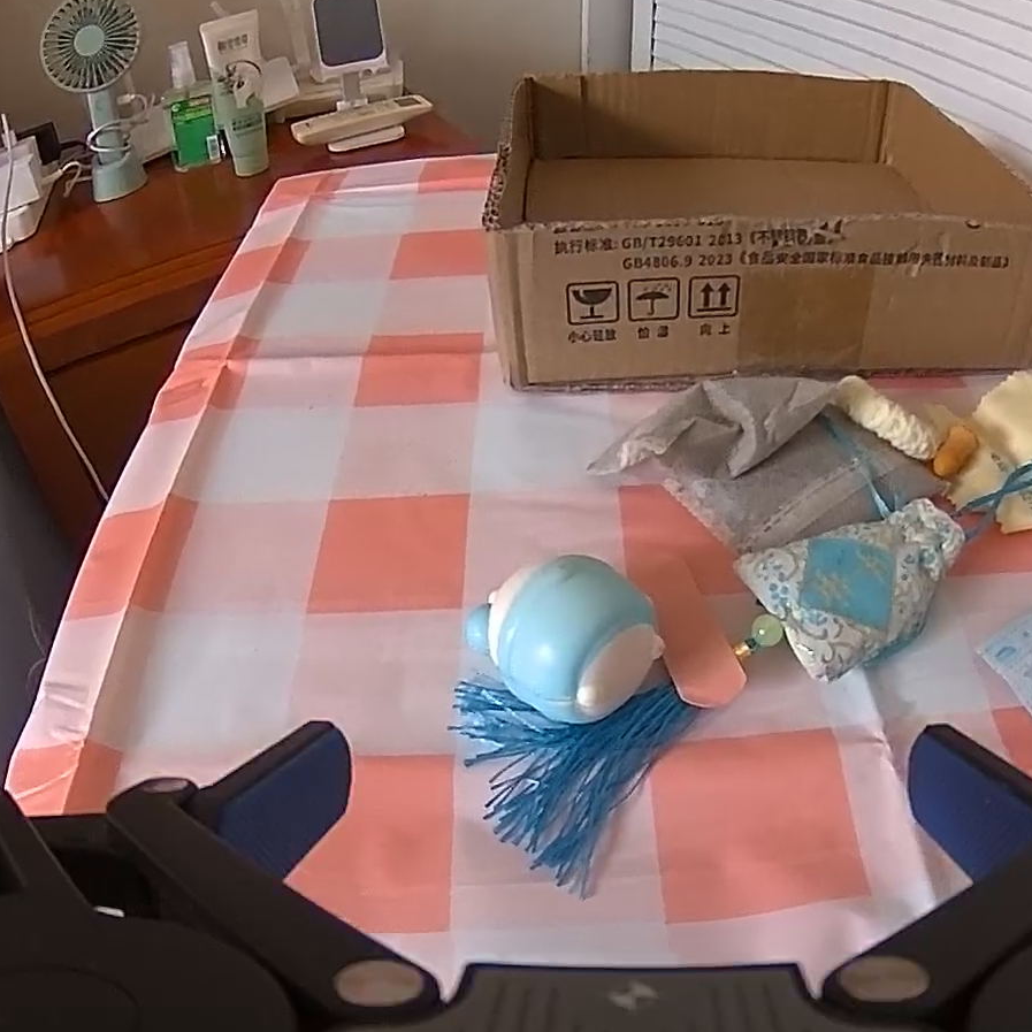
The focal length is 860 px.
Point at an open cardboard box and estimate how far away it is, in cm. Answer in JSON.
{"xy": [780, 297], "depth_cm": 33.9}
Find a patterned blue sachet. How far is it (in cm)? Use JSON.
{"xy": [855, 590], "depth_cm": 26.1}
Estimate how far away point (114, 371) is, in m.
0.605
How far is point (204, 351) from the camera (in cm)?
38.4
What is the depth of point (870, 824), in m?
0.226
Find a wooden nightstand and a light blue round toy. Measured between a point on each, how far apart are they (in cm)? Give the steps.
Wooden nightstand: pixel (182, 239), depth ≈ 60.3 cm
Light blue round toy: pixel (567, 636), depth ≈ 22.6 cm
Difference in the image plane ≈ 43.8 cm
Depth difference = 60.3 - 22.6 = 37.7 cm
Straight-line distance = √(difference in the image plane² + depth difference²) = √(43.8² + 37.7²) = 57.8 cm
